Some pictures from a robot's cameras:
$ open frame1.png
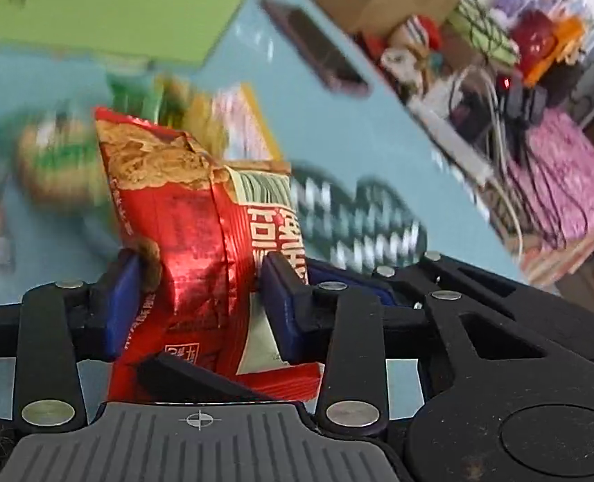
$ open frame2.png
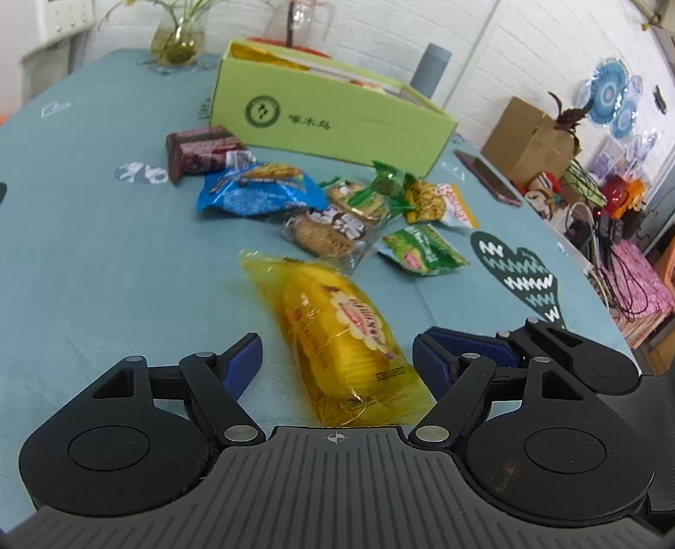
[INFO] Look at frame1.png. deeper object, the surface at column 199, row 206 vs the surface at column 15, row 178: the surface at column 15, row 178
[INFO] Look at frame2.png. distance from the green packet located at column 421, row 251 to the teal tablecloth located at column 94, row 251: 0.24 meters
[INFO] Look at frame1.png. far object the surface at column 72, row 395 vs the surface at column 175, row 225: the surface at column 175, row 225
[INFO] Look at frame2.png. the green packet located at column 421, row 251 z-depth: 0.25 meters
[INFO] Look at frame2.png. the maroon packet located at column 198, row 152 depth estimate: 0.23 meters
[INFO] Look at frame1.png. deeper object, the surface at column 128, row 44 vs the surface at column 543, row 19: the surface at column 543, row 19
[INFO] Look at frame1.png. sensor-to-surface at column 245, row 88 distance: 0.34 meters
